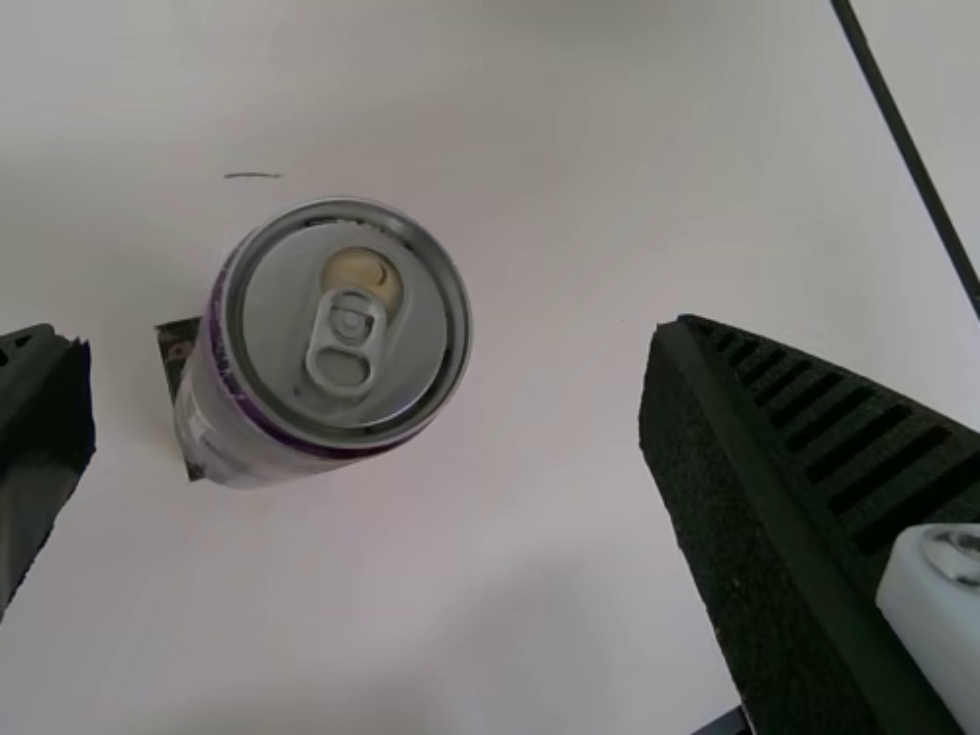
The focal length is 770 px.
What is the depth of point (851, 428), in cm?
8.6
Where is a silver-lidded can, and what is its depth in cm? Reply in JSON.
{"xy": [334, 336], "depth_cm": 15.7}
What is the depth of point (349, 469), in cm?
30.3
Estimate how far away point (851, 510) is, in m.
0.077
